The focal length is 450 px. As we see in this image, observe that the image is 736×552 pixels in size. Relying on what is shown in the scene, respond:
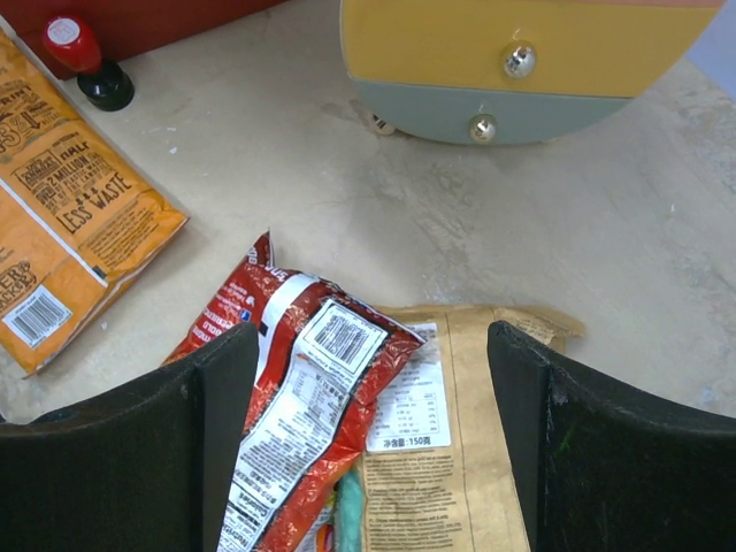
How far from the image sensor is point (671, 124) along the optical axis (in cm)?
44.6

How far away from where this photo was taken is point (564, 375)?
0.095m

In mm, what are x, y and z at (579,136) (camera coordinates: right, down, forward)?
(198, -142, 436)

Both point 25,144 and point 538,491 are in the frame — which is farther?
point 25,144

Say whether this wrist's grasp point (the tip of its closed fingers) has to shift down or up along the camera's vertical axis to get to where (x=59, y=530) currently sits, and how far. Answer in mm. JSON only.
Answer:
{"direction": "down", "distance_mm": 18}

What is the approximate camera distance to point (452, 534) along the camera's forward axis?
0.968 feet

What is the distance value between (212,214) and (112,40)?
18.0cm

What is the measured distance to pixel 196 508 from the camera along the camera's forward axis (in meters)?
0.098

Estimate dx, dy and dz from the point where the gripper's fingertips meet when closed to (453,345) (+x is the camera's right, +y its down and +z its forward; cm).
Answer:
(5.8, 3.0, 18.0)

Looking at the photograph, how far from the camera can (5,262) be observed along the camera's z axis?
35.0cm

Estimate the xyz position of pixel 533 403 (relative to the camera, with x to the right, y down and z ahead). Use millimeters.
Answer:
(38, 29, 107)

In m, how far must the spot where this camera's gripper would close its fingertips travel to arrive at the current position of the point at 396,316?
0.207

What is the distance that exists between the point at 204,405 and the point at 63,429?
0.041 meters

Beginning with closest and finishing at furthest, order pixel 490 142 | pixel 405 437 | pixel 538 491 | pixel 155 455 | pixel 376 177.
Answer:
1. pixel 155 455
2. pixel 538 491
3. pixel 405 437
4. pixel 490 142
5. pixel 376 177

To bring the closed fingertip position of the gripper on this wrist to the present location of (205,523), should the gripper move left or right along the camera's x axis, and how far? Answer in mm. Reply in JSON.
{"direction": "left", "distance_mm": 38}

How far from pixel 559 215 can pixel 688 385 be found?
0.183 metres

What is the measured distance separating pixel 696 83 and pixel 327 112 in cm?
38.2

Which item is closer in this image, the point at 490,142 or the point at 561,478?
the point at 561,478

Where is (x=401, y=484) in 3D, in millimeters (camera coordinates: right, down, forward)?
(18, 137, 305)

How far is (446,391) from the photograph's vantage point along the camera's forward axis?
319 millimetres

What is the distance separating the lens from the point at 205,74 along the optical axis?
0.428m

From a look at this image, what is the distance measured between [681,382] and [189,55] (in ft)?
1.771

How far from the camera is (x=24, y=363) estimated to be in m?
0.347

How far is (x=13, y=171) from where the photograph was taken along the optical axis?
363 millimetres

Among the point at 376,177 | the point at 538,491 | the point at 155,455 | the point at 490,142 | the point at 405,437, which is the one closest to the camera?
the point at 155,455

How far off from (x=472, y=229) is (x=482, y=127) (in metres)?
0.090

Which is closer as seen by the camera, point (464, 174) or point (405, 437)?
point (405, 437)
